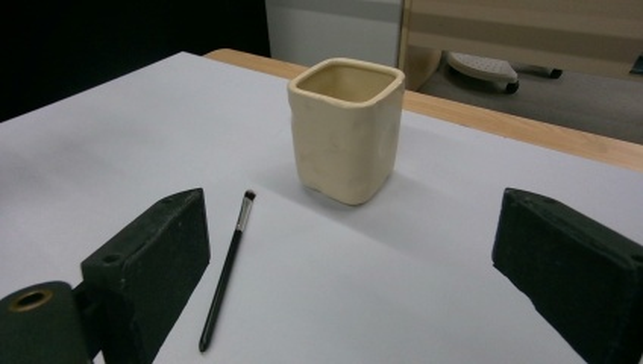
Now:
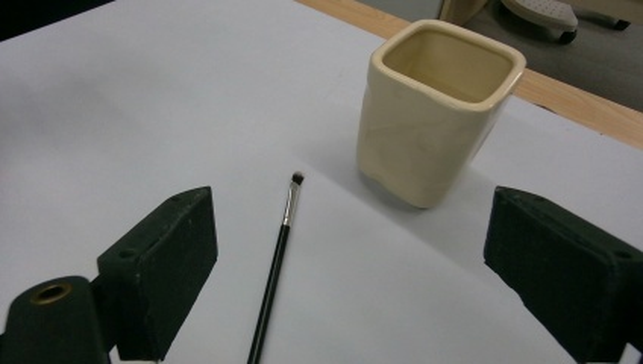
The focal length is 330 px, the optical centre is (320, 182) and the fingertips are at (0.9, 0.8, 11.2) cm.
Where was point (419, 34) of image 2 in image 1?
[329, 68]
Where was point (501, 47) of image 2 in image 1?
[388, 69]
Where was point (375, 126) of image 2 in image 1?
[301, 139]
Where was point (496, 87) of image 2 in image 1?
[380, 92]
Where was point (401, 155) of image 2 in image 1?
[324, 158]
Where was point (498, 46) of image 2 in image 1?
[385, 68]
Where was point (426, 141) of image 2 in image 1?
[336, 141]
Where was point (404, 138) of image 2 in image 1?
[322, 142]
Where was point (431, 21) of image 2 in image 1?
[338, 59]
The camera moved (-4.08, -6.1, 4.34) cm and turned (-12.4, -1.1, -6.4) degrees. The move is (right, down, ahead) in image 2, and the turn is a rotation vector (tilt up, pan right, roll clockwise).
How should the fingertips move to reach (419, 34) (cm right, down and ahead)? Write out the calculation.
Match in image 1: (329, 68)
Lens distortion: small
Corrected for the turn = (329, 68) rotated by (12.4, 1.1, 6.4) degrees = (355, -18)
Disparity in x = 355 - 419 = -64 px
Pixels from centre = 355 - 320 = 35 px
Depth = (focal length * move right - pixels from centre * move ahead) / disparity = (330 * (-4.08) - 35 * 4.34) / (-64) = (-1346.4 - 151.9) / (-64) = -1498.3 / (-64) = 23.4 cm
Right of the camera = (x - centre x) * depth / focal length = (419 - 320) * 23.4 / 330 = 7.0 cm
Down from the camera = (y - centre y) * depth / focal length = (34 - 182) * 23.4 / 330 = -10.5 cm
From the fingertips = (right, down, depth) - fingertips = (7.0, -10.5, 23.4) - (0.9, 0.8, 11.2) = (6.1, -11.3, 12.2) cm
Between the fingers? no
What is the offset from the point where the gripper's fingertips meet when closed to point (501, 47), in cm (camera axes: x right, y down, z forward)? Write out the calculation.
Match in image 1: (388, 69)
Lens distortion: small
Corrected for the turn = (388, 69) rotated by (12.4, 1.1, 6.4) degrees = (420, -9)
Disparity in x = 420 - 501 = -81 px
Pixels from centre = 420 - 320 = 100 px
Depth = (focal length * move right - pixels from centre * move ahead) / disparity = (330 * (-4.08) - 100 * 4.34) / (-81) = (-1346.4 - 434) / (-81) = -1780.4 / (-81) = 22.0 cm
Right of the camera: about 12.2 cm
Down from the camera: about -9.1 cm
From the fingertips = (right, down, depth) - fingertips = (12.2, -9.1, 22.0) - (0.9, 0.8, 11.2) = (11.3, -9.9, 10.8) cm
Between the fingers? no
